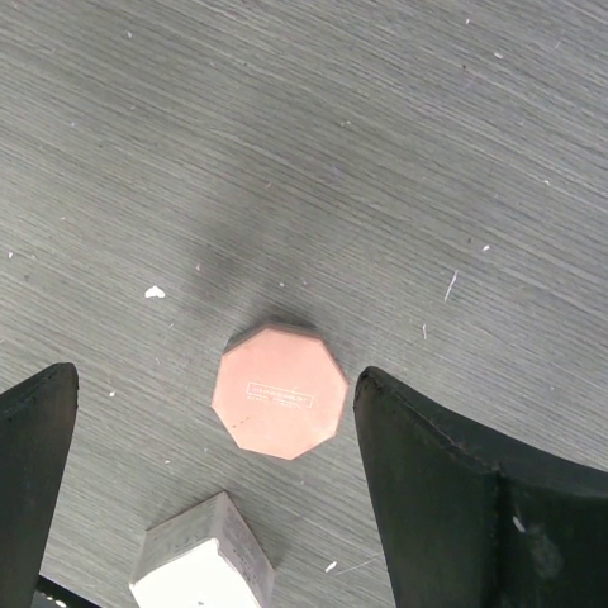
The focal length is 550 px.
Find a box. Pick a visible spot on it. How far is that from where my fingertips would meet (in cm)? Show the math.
Where the fingertips would meet: pixel (211, 377), depth ≈ 14.9 cm
Box: pixel (204, 569), depth ≈ 26.6 cm
Forward = object depth - fingertip depth = 26.6 - 14.9 = 11.7 cm
Right of the fingertips ≈ -0.6 cm
Down from the fingertips ≈ 10.8 cm
Straight-line distance = √(forward² + right² + down²) = √(11.7² + (-0.6)² + 10.8²) = 15.9 cm
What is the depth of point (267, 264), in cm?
28.7
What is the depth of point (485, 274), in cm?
27.6
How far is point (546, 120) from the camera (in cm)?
26.1
